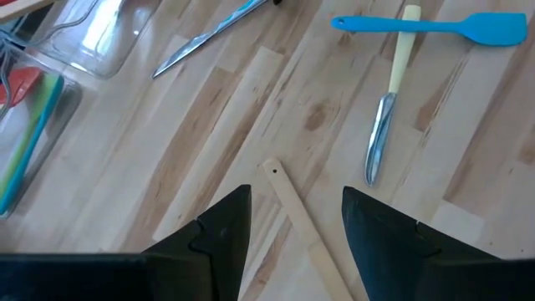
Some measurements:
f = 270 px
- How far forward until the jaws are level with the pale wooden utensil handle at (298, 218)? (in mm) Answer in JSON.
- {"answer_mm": 164}
